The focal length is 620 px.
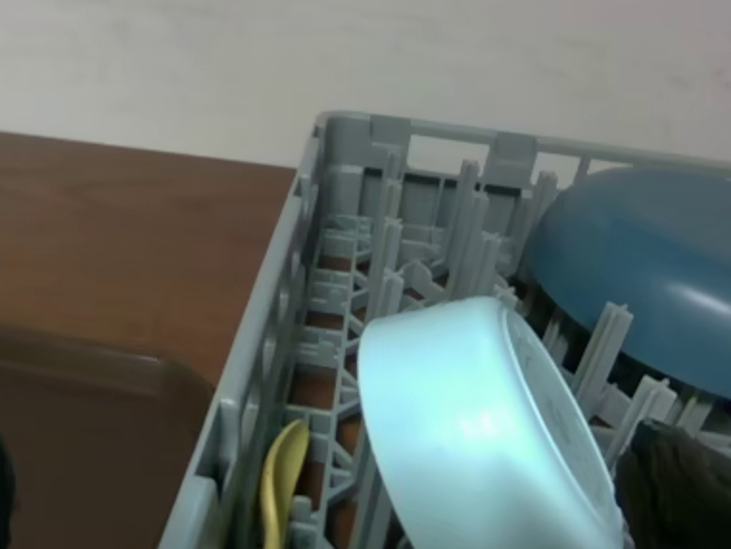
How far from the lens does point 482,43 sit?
0.545 m

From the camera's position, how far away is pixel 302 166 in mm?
370

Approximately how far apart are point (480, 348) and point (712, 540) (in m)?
0.131

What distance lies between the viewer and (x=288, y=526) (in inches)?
10.14

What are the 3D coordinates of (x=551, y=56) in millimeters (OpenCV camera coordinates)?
(160, -190, 551)

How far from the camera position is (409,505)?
18.6cm

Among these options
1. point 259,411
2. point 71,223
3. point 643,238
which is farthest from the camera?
point 71,223

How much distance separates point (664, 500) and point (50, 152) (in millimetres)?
606

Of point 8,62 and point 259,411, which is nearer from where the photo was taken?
point 259,411

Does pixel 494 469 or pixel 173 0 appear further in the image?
pixel 173 0

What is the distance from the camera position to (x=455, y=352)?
20.8cm

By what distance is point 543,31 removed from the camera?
0.541 metres

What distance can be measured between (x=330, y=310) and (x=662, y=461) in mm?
322

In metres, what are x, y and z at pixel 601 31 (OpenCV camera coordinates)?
(0.199, -0.207, 0.541)

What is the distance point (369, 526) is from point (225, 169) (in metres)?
0.433

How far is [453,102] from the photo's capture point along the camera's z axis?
0.572 metres

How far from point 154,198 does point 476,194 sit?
27.7 centimetres

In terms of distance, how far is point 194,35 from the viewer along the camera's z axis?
0.541 m

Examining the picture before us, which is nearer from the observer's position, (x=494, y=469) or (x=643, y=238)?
(x=494, y=469)

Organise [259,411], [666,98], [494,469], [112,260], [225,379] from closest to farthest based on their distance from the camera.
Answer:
[494,469] → [225,379] → [259,411] → [112,260] → [666,98]

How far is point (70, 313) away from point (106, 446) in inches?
4.61

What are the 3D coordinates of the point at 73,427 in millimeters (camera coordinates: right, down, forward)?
(-145, 76, 300)

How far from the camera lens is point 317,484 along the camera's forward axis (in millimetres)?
290
